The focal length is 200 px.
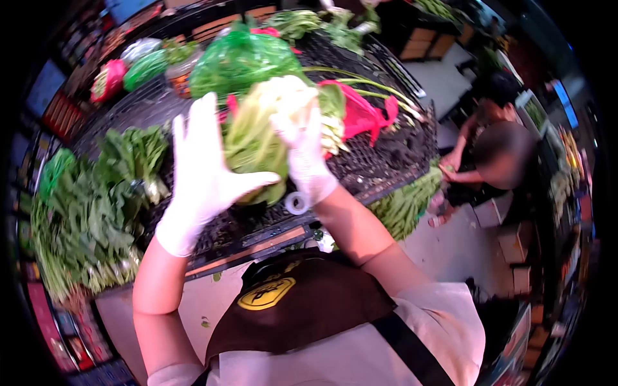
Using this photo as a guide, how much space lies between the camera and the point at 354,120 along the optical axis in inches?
24.39

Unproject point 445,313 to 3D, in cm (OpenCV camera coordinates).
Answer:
(14.7, 12.7, 14.1)

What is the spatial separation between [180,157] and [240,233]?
0.369 m

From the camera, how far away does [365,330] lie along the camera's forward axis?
0.515ft

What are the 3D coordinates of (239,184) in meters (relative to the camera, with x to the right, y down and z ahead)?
(-0.075, -0.010, 0.218)

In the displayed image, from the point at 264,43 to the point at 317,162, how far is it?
44.5 centimetres

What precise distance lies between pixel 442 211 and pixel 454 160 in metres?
0.814

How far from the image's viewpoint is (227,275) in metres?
1.198

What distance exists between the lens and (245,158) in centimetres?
22.9

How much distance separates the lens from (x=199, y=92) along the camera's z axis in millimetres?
434

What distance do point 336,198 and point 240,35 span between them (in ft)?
1.624

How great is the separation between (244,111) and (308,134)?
0.273 feet

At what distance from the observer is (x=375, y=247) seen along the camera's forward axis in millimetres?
296

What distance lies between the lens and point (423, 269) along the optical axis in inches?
51.23

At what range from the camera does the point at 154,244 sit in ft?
0.626

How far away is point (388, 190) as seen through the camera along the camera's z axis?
24.63 inches

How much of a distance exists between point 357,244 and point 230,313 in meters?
0.215

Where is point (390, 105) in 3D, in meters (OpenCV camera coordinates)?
(0.318, -0.327, 0.642)
